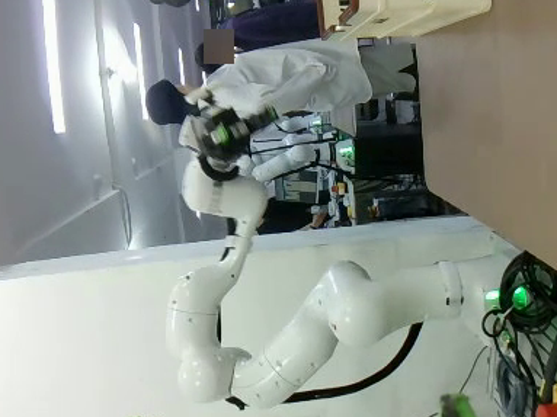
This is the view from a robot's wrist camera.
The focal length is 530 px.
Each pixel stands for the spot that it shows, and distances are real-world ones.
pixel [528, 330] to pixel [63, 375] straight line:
1.88 m
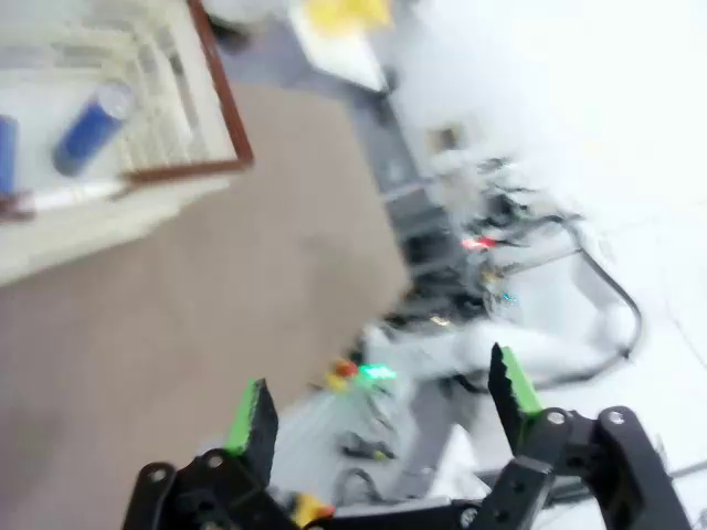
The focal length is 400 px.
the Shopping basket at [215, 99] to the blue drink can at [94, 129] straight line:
0.13 m
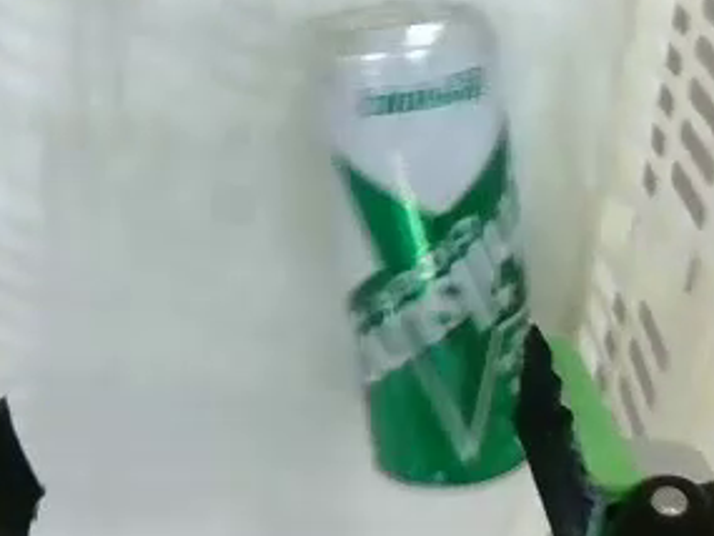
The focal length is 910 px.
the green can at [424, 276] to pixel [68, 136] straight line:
0.11 m
